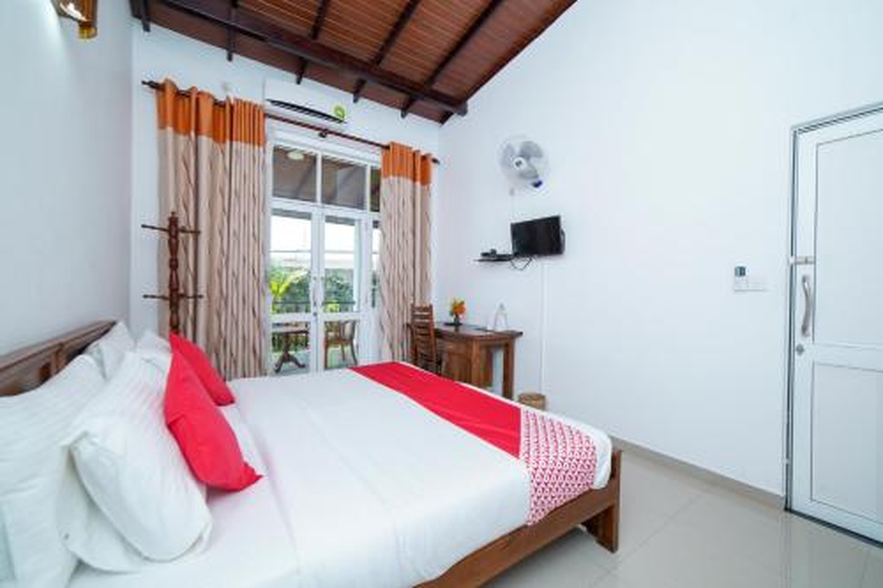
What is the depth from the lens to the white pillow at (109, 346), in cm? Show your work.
Opposite edges: (90, 357), (127, 326)
Real size parallel to the image plane ≈ 19.8 cm
Size in the image = √((127 − 90)² + (357 − 326)²) = 48 px
Focal length ≈ 360 px
Distance from the camera = focal length × real size ÷ size in the image = 360 × 19.8 ÷ 48 = 148.5 cm
